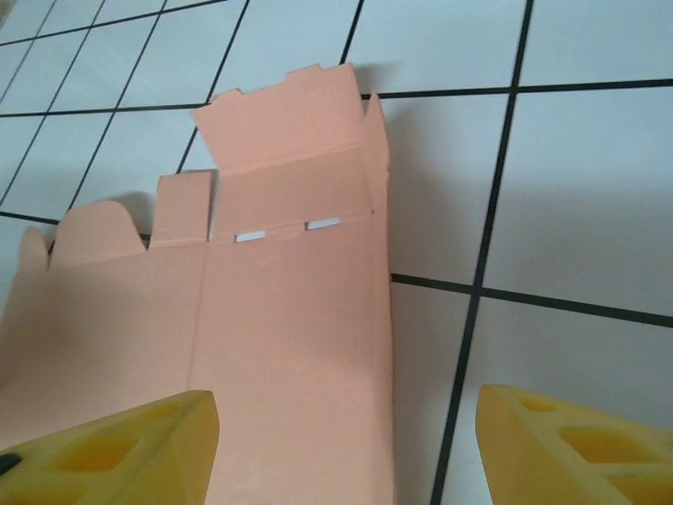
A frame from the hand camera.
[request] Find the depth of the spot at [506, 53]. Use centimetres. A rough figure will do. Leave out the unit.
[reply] 20
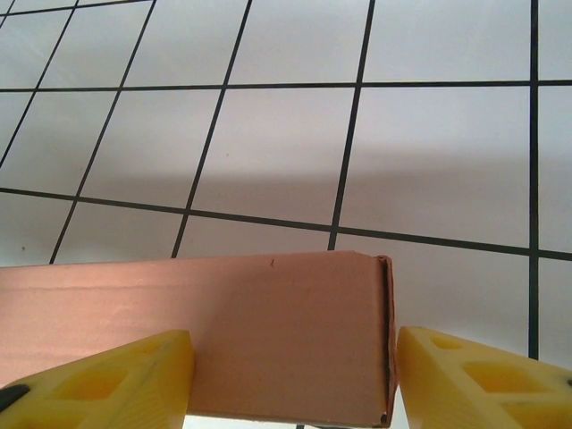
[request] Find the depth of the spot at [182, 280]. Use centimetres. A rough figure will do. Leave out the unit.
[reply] 10
